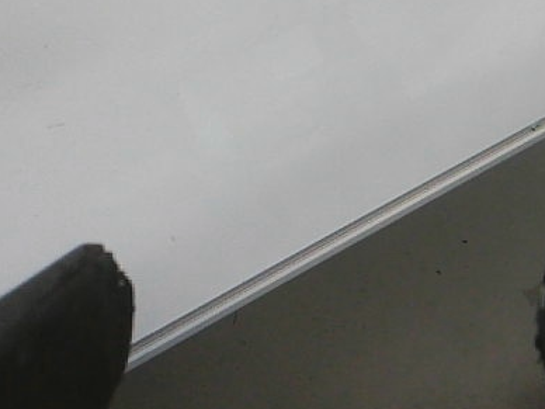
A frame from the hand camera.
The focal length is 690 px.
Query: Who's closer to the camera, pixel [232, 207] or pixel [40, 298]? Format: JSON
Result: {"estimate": "pixel [40, 298]"}
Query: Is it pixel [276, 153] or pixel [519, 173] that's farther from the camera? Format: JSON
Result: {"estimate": "pixel [519, 173]"}
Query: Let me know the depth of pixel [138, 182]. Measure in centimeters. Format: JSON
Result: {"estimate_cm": 37.1}
